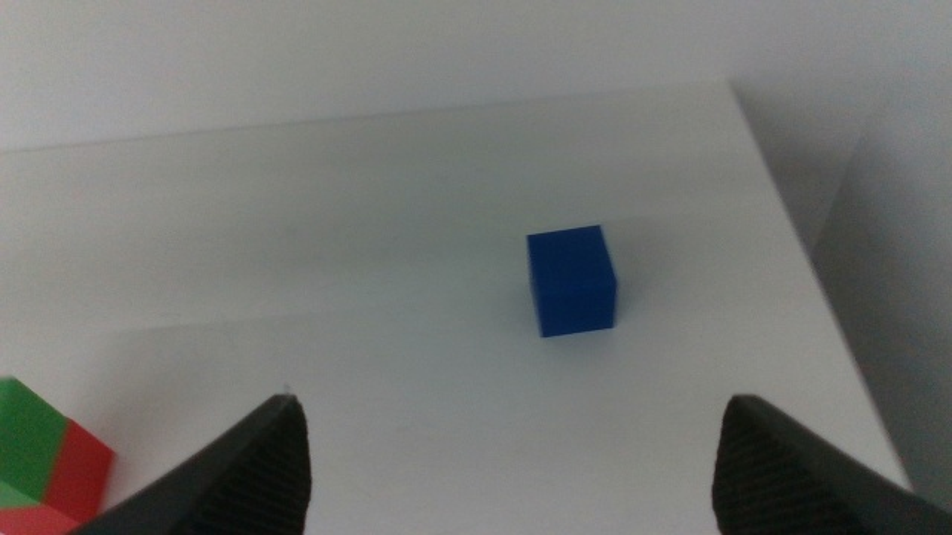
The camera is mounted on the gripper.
**To get the small matte dark-blue cube at pixel (573,281) sliding toward the green cube at pixel (31,421), which side of it do I hit, left or right, camera view?**
right

**If y counts upward from the bottom of the image, does max(y of the green cube at pixel (31,421), y of the small matte dark-blue cube at pixel (573,281)) equal the y of the green cube at pixel (31,421)?**
no

**If a card slides sideways across the lens and the green cube at pixel (31,421) is still visible after the small matte dark-blue cube at pixel (573,281) is hidden, which side did the card come from, right or left?**
right

